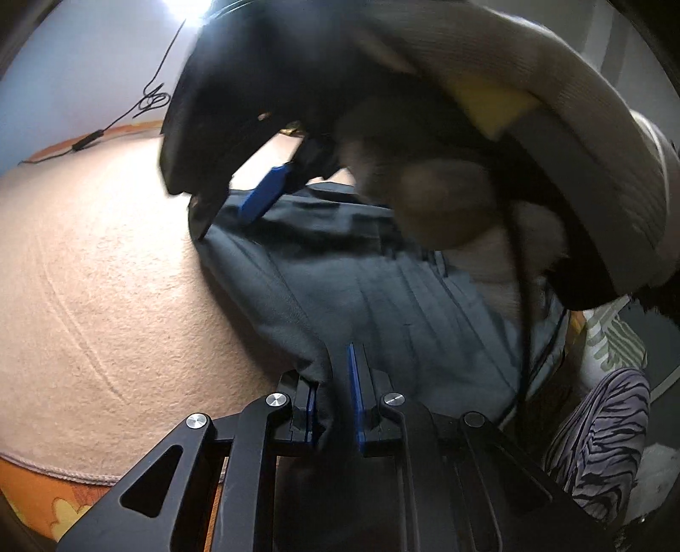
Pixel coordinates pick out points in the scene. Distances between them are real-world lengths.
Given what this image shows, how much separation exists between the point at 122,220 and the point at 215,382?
0.556ft

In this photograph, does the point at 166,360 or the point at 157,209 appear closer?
the point at 166,360

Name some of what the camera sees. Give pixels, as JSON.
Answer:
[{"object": "pale bluish wall", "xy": [85, 63]}]

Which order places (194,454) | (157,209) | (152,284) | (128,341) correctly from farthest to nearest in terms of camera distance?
(157,209)
(152,284)
(128,341)
(194,454)

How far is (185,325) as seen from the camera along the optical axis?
5.27 inches

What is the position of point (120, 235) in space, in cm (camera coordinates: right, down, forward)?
(-17.7, -3.7, 15.5)

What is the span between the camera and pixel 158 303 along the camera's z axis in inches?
5.34

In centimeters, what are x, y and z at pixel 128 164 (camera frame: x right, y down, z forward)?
(-26.2, -14.6, 22.4)

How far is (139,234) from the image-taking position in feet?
0.539

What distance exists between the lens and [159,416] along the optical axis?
9.4cm

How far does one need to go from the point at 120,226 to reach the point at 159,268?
0.229 feet

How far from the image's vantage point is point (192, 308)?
0.144 meters

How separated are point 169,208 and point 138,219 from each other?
3.2 centimetres

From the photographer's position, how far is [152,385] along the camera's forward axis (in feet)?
0.338

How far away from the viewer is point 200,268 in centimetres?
16.6

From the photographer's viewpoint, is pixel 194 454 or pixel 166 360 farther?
pixel 166 360

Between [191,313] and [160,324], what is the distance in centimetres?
2.2

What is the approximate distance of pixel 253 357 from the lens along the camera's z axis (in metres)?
0.138
